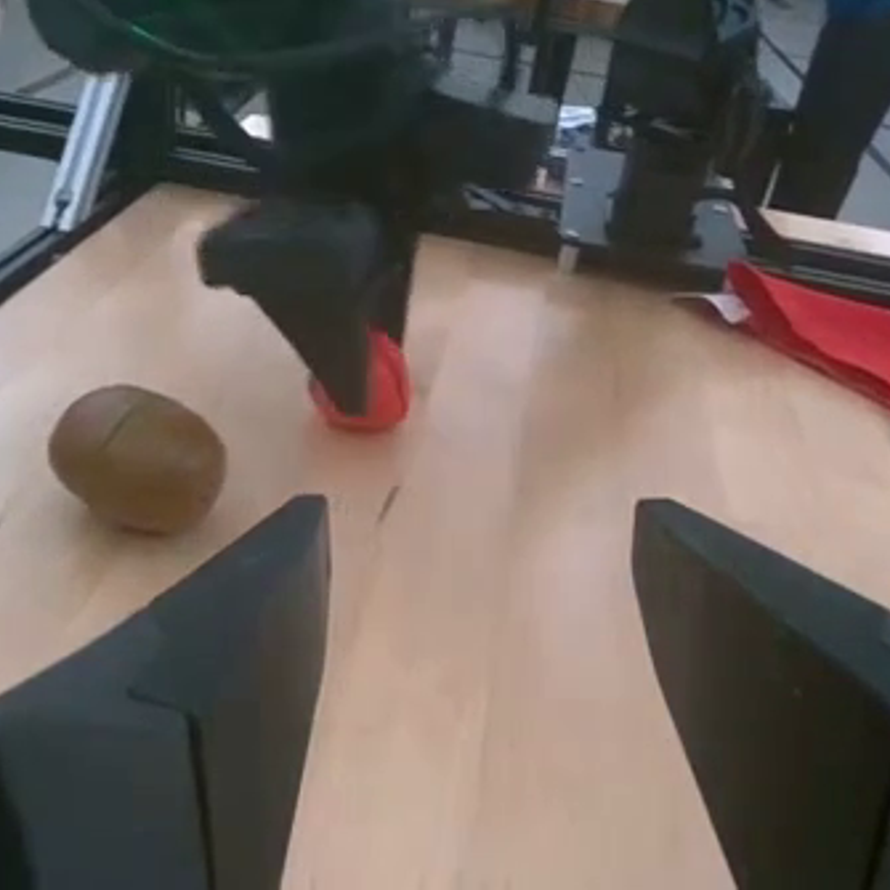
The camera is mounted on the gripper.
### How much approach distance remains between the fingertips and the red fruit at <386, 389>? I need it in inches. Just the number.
10.8

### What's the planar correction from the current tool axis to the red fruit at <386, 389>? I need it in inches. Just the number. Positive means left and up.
0.4, -3.0

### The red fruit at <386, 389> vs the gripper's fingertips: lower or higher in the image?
higher

